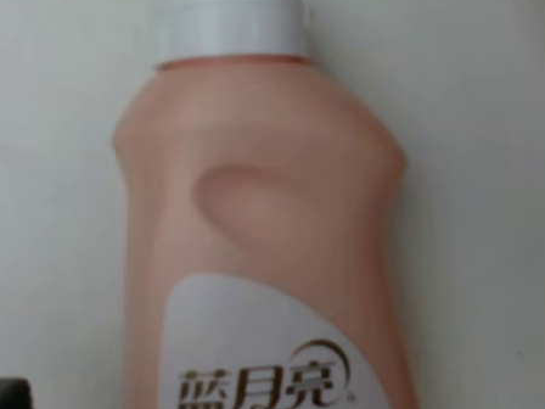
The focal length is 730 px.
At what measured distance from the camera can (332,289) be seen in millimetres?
122

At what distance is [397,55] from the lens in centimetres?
15.1

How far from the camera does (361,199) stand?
0.126 meters

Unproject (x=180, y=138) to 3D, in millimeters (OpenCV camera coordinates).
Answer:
(-15, -11, 119)

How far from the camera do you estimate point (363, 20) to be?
0.150 m

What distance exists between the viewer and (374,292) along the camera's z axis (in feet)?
0.418

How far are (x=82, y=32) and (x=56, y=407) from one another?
0.072 meters

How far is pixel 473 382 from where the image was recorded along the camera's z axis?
0.158m

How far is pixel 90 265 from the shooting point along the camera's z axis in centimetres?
14.3

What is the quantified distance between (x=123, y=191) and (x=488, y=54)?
8.0 centimetres

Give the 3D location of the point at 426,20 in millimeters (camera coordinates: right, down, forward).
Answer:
(31, -38, 152)

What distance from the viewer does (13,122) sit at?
0.139 meters

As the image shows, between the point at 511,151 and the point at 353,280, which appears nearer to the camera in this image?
the point at 353,280

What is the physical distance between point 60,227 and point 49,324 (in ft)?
0.062

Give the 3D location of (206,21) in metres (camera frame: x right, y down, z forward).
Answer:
(-0.011, -0.030, 0.123)

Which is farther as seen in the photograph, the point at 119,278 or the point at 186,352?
the point at 119,278

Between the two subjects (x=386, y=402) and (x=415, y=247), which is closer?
(x=386, y=402)

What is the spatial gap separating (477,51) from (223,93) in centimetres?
6.3

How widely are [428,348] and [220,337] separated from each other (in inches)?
2.26

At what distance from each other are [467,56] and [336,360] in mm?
72

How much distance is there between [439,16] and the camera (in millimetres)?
153
